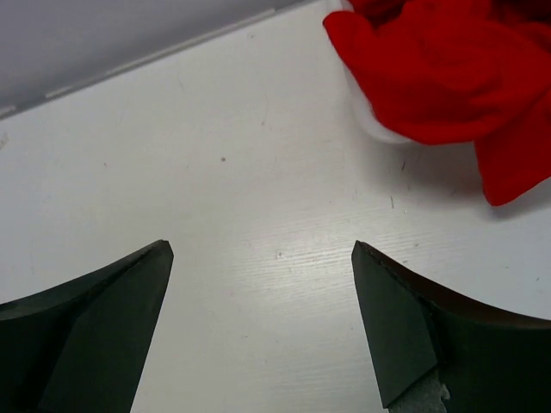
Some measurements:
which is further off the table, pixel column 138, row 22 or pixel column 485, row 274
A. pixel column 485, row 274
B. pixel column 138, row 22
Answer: B
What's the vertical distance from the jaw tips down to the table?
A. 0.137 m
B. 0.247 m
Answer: B
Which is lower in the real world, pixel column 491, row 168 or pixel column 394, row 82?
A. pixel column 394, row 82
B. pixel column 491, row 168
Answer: B
